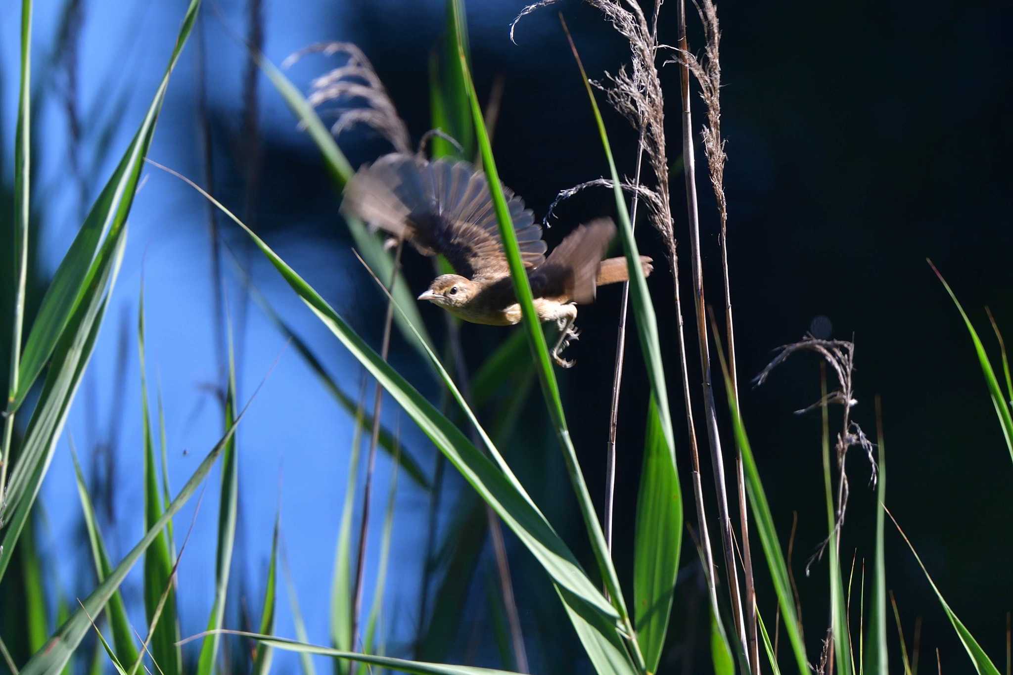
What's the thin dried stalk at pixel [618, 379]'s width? Approximately 3 millimetres.
